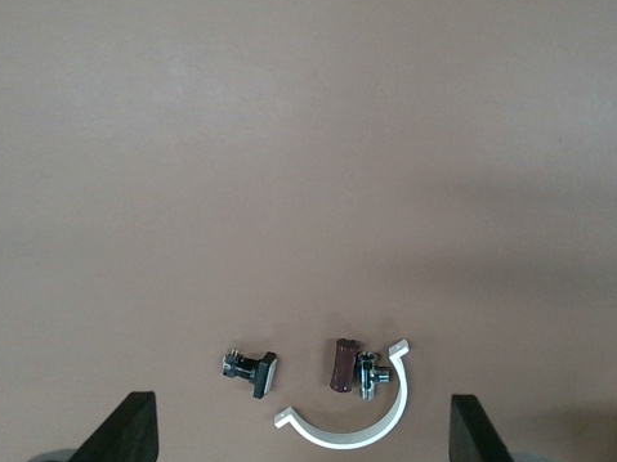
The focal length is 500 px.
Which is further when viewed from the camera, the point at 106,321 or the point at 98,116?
the point at 106,321

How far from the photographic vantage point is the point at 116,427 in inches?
5.15

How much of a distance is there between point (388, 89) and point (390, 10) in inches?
3.37

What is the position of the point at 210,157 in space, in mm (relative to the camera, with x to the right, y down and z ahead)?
(-116, -87, 601)

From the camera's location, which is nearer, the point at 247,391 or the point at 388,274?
the point at 388,274

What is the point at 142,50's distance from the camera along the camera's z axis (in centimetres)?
58.2

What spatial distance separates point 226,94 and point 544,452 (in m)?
0.617

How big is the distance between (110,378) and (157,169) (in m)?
0.285

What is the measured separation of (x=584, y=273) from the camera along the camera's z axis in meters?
0.598

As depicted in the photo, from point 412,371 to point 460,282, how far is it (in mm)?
132

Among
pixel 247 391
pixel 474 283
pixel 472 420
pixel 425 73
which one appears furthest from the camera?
pixel 247 391

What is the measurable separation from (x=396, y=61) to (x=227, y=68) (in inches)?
7.63

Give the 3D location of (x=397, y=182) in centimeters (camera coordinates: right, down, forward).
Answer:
(10.6, -5.8, 59.2)

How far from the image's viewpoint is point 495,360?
62.7 centimetres

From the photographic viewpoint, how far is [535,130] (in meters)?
0.570

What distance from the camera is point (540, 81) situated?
560 mm

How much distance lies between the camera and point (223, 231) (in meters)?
0.617

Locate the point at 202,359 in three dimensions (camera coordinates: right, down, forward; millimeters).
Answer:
(-136, 166, 651)

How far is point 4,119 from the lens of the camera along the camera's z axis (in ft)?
1.989

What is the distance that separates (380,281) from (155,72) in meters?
0.363

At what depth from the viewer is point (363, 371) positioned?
0.618m

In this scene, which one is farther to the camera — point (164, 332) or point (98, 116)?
point (164, 332)

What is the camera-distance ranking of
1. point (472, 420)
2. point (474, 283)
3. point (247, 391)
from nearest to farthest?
point (472, 420) < point (474, 283) < point (247, 391)
